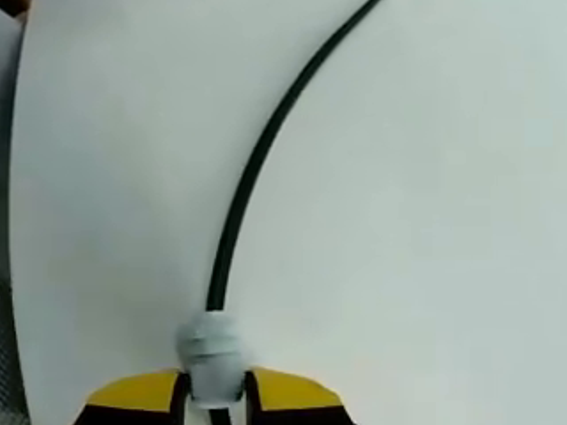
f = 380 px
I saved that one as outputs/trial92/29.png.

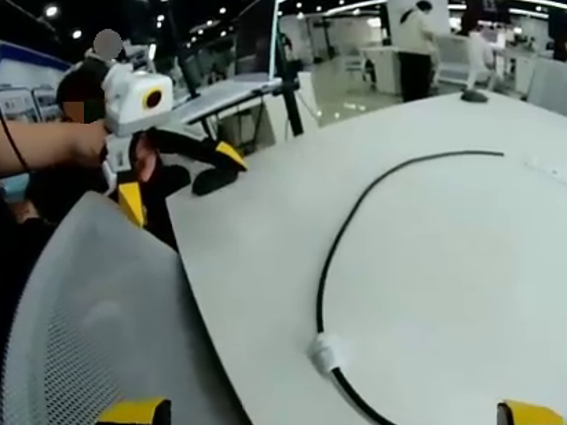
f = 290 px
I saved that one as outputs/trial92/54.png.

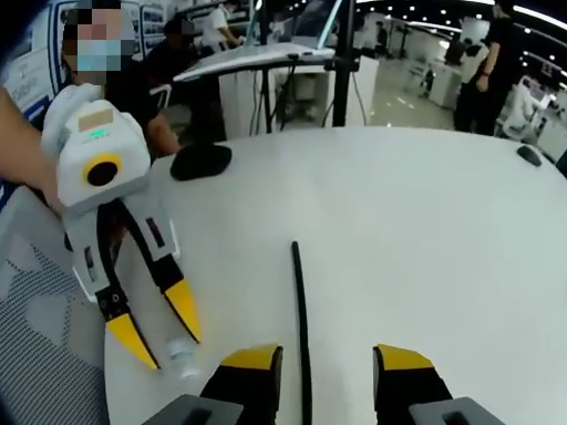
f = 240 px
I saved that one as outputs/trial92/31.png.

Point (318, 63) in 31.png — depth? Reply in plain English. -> Point (318, 63) in 31.png appears at a camera distance of 346 millimeters.
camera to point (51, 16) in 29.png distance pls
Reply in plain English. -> The camera sees point (51, 16) in 29.png at a depth of 220 millimeters.
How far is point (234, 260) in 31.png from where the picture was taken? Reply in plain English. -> The distance from the camera to point (234, 260) in 31.png is 221 millimeters.
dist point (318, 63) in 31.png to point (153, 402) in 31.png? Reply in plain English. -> A string stretched from point (318, 63) in 31.png to point (153, 402) in 31.png would measure 496 millimeters.
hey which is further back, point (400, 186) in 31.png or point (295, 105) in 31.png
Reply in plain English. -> Checking point (400, 186) in 31.png against point (295, 105) in 31.png, the farther from the camera turns out to be point (295, 105) in 31.png.
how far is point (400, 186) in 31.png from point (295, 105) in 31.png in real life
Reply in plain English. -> From point (295, 105) in 31.png to point (400, 186) in 31.png it is 2239 millimeters.
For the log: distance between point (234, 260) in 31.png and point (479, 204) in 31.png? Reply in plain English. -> The direct distance between point (234, 260) in 31.png and point (479, 204) in 31.png works out to 339 millimeters.
